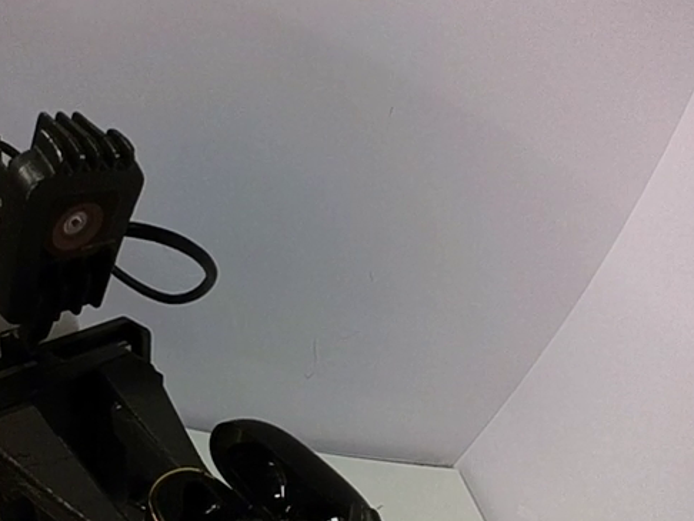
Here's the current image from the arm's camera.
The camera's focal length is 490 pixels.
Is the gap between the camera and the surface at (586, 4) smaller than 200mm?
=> No.
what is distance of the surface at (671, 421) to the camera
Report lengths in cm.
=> Roughly 49.1cm.
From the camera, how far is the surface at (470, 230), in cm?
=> Roughly 57.2cm.
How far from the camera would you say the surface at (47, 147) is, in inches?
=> Roughly 3.7in.
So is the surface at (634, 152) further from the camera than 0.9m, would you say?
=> No.
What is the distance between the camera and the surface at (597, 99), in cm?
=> Roughly 53.8cm.
